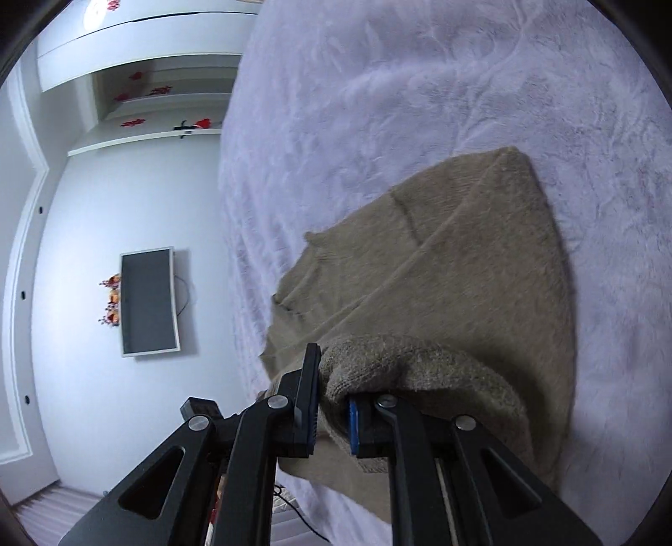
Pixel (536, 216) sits 6.9 centimetres from the camera.
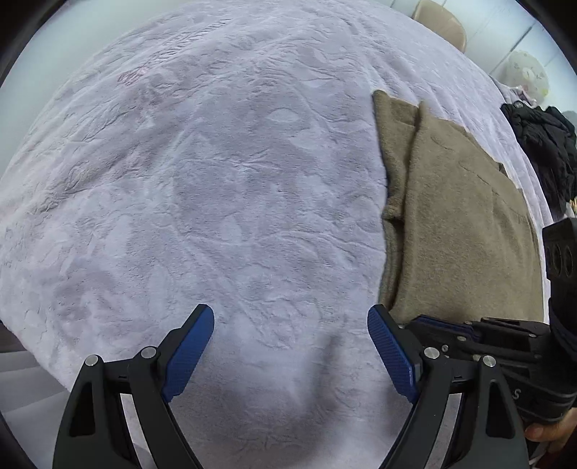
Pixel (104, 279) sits 14.3 centimetres from the camera.
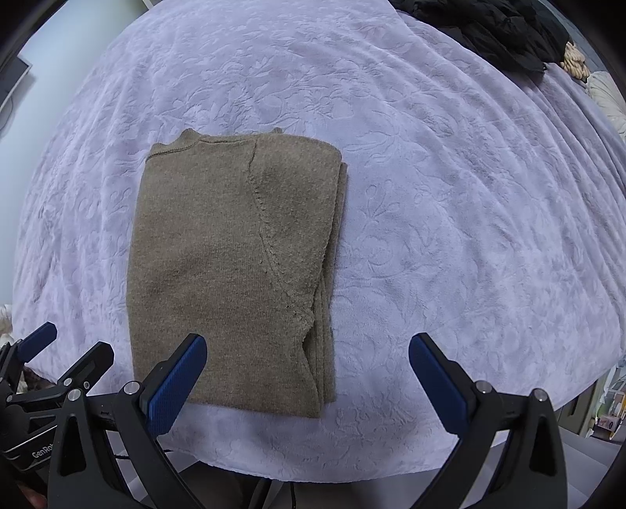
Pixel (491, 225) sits 21.9 centimetres from the camera.
